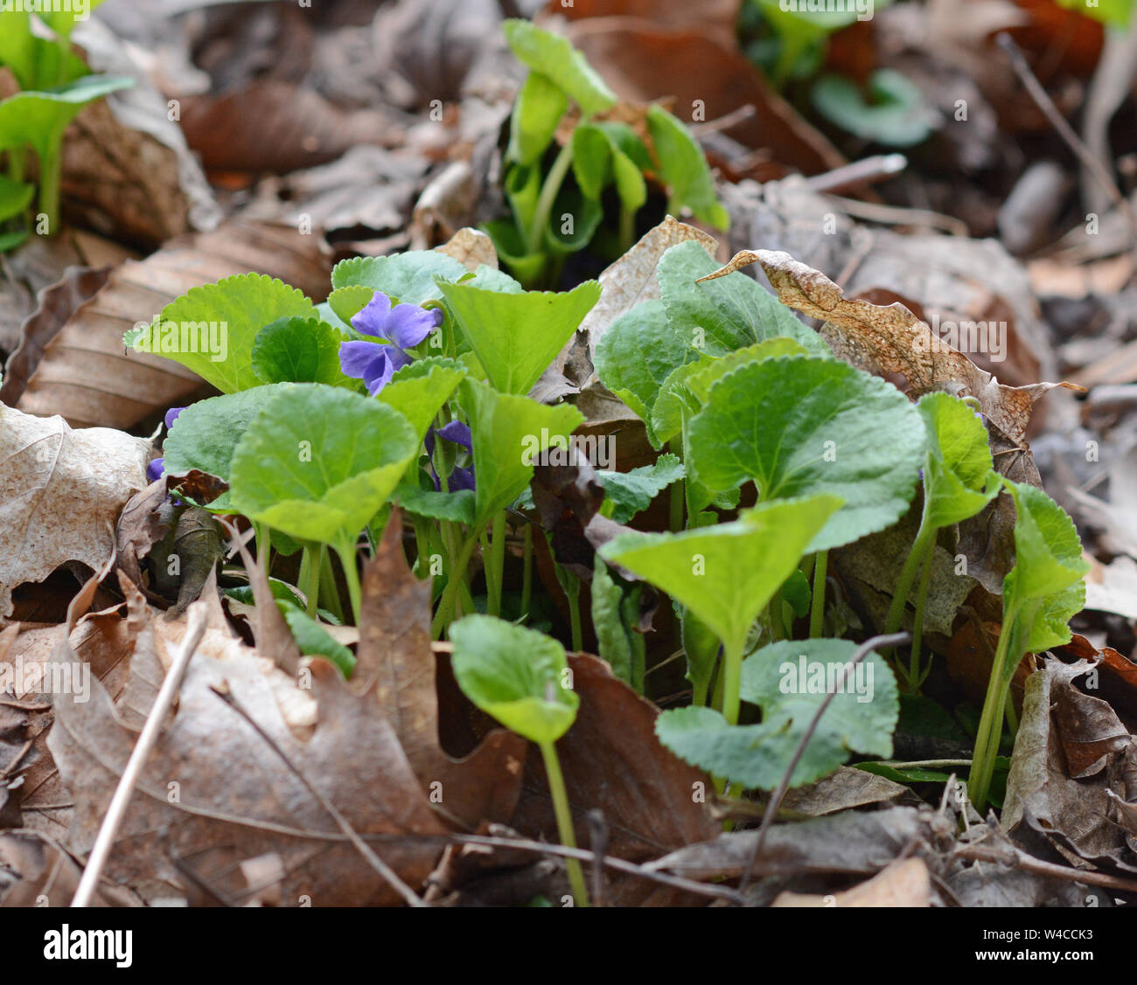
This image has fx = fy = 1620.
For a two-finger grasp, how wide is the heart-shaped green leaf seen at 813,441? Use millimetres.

Around 39 mm.

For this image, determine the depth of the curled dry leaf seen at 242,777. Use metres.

Around 0.275 m.

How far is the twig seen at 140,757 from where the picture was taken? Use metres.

Around 0.274 m.

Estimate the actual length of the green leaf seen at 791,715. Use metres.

Around 0.038 m.

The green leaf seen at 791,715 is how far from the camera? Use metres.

Around 0.264 m.

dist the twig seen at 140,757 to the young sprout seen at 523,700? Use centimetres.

Around 7.0 cm.

